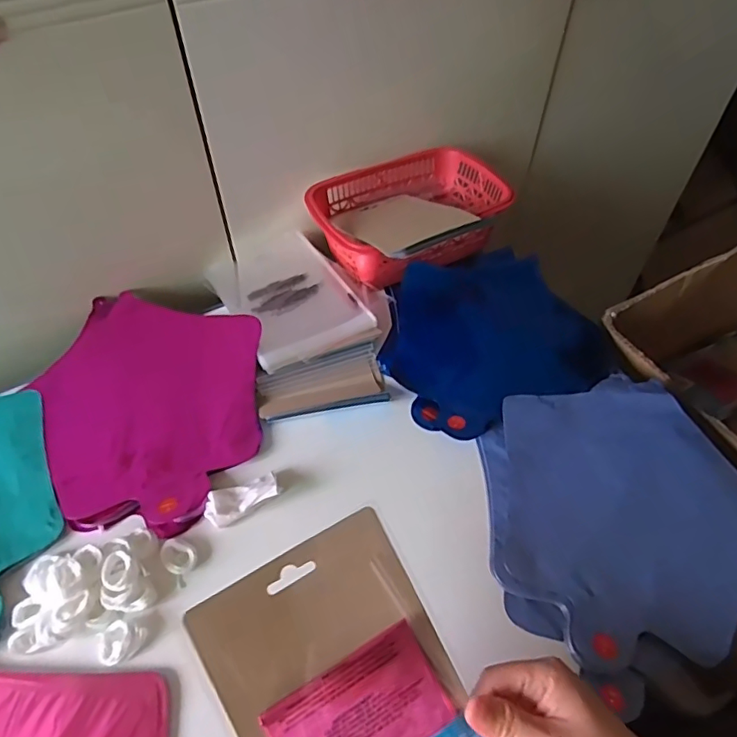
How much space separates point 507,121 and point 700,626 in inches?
25.22

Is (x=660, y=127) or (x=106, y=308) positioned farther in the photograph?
(x=660, y=127)

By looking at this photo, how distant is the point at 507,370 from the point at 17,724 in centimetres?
49.2

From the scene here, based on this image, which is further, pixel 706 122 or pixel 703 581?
pixel 706 122

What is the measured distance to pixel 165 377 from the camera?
51.2 cm

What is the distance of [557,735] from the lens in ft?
0.93

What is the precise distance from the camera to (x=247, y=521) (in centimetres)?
44.1

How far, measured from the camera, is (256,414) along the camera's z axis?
1.651ft

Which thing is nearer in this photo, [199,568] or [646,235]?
[199,568]

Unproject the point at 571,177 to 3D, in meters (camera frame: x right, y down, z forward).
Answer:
(0.478, -0.448, 1.272)

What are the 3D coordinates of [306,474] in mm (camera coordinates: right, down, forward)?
(-53, 92, 470)

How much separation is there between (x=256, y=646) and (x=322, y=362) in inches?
11.83

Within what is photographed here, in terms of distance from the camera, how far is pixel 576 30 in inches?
43.00

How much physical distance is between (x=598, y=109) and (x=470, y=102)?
571mm

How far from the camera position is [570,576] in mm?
412

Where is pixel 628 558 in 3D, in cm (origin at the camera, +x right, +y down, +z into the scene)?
(20.3, 14.9, 42.3)

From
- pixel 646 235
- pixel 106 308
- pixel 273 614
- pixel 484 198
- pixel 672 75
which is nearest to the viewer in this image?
pixel 273 614

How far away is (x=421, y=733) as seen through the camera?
0.29 m

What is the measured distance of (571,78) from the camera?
1147 mm

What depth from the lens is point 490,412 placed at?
1.618 feet

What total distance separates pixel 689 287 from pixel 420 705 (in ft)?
2.00

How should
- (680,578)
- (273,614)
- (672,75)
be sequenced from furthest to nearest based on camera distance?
(672,75) > (680,578) > (273,614)

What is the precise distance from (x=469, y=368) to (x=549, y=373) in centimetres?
8.8
